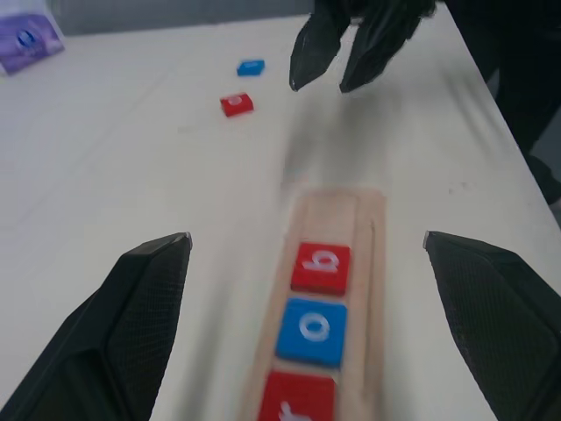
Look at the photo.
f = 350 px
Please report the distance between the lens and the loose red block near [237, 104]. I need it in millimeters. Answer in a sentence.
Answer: The depth is 348 mm.
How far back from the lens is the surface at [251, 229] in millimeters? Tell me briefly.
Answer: Looks like 236 mm.
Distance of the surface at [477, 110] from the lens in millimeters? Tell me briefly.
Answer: Close to 310 mm.
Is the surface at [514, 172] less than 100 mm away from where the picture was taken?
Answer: no
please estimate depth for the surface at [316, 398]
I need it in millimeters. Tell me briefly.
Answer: About 146 mm.
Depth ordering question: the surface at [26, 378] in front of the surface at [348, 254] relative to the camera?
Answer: yes
